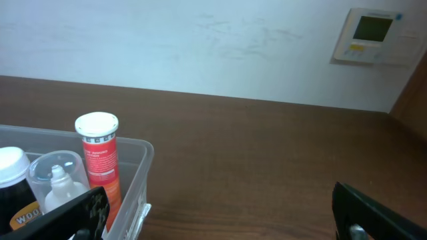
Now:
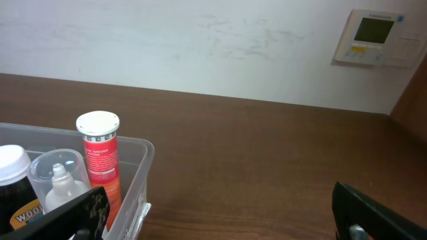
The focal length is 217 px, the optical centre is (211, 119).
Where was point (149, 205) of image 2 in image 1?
[149, 205]
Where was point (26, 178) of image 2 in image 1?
[25, 180]
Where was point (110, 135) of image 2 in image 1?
[109, 136]
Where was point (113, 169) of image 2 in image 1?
[113, 170]
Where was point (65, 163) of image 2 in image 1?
[64, 165]
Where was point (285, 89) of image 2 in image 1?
[284, 88]
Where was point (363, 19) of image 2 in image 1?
[362, 17]
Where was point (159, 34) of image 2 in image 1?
[157, 34]
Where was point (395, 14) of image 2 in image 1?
[394, 12]
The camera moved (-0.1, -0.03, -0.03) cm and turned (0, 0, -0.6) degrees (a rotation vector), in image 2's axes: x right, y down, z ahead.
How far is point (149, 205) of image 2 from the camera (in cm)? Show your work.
In image 1: (149, 205)
Lens distortion: small
Without the rotation = (149, 205) rotated by (0, 0, 0.6) degrees = (148, 204)
Parallax in x = 148 - 149 = -1 px, too small to triangulate
Depth by eye ≈ 26.6 cm
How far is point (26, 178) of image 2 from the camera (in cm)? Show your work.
In image 1: (25, 180)
Lens distortion: small
Without the rotation = (25, 180) rotated by (0, 0, 0.6) degrees = (24, 178)
Parallax in x = 24 - 26 = -2 px, too small to triangulate
Depth by eye ≈ 18.4 cm
